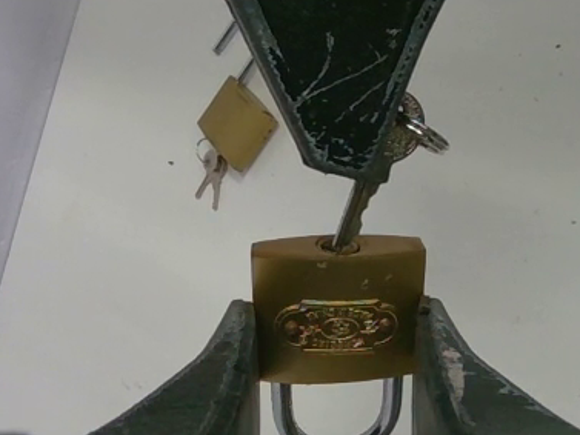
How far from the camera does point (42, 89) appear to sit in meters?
0.750

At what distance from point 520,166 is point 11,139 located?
56.5cm

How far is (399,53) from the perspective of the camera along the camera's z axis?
11.3cm

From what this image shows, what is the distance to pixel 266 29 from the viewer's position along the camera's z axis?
11.0cm

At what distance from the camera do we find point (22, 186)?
0.751 metres

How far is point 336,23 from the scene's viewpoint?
11.0cm

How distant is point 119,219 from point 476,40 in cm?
36.6

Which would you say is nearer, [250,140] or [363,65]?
[363,65]

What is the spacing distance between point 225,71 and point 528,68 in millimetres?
268

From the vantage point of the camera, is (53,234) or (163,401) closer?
(163,401)

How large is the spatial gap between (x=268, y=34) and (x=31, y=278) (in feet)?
2.168

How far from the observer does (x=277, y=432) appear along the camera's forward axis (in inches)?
3.02

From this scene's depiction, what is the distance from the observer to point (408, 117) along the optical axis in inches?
5.08

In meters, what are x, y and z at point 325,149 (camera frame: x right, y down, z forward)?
(0.007, -0.012, 0.122)

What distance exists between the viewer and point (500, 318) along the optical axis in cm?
38.8

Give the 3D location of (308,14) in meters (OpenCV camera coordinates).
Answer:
(0.003, -0.033, 0.109)

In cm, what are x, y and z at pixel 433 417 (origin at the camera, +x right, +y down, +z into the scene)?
(1.8, 2.5, 8.1)

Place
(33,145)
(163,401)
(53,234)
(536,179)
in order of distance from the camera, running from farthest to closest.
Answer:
(33,145), (53,234), (536,179), (163,401)

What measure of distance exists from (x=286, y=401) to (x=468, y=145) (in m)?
0.358

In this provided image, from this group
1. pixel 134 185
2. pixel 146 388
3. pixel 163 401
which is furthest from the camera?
pixel 134 185

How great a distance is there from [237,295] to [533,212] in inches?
9.43

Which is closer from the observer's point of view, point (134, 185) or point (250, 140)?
point (250, 140)

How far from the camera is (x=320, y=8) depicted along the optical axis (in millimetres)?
108
